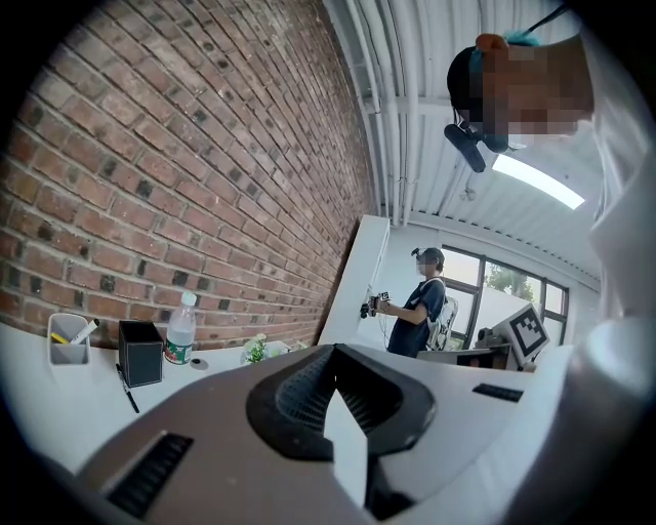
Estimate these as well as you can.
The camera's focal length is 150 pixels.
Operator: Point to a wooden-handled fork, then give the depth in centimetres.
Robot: I'd need a view that shows the wooden-handled fork, and this one doesn't.
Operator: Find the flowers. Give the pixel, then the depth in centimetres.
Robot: (255, 349), 34cm
